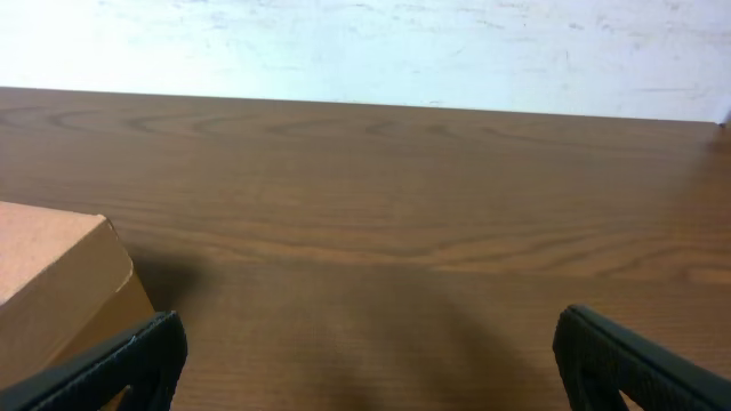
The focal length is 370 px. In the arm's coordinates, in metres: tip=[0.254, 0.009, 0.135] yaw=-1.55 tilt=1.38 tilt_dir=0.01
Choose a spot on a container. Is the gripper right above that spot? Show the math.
Container: at (51, 287)
Going straight down, the gripper lands: below the picture
Error right in the picture ≈ -0.140 m
Error up in the picture ≈ 0.056 m
Picture right, in the arm's axes = (cos(yaw), sin(yaw)) = (cos(-1.55), sin(-1.55)) = (0.021, -1.000)
Picture up, in the arm's axes = (-sin(yaw), cos(yaw)) = (1.000, 0.021)
Move = error right × picture right + error up × picture up = -0.140 × (0.021, -1.000) + 0.056 × (1.000, 0.021) = (0.053, 0.141) m
Target = tip + move = (0.254, 0.009) + (0.053, 0.141) = (0.307, 0.150) m
Length of the move = √(0.053² + 0.141²) = 0.151 m
Lined up (within 0.02 m)? 0.151 ≥ 0.02, so no
